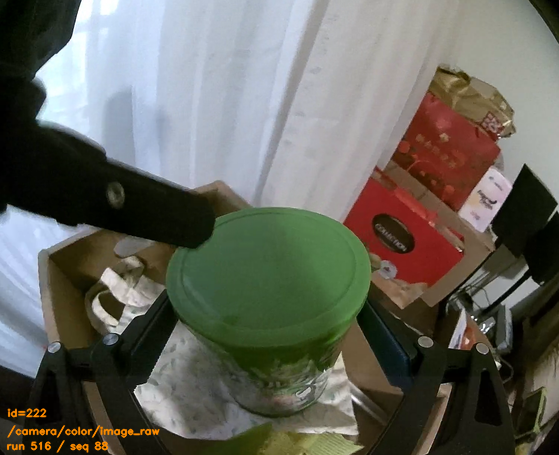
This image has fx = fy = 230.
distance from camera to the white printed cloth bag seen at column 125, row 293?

173 millimetres

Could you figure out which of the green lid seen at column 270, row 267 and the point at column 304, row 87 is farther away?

the point at column 304, row 87

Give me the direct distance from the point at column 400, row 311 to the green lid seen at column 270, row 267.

577 millimetres

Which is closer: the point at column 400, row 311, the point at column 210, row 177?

the point at column 210, row 177

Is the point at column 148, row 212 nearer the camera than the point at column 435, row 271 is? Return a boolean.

true

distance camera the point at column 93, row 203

36 millimetres

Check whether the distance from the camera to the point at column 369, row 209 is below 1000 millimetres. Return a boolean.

true

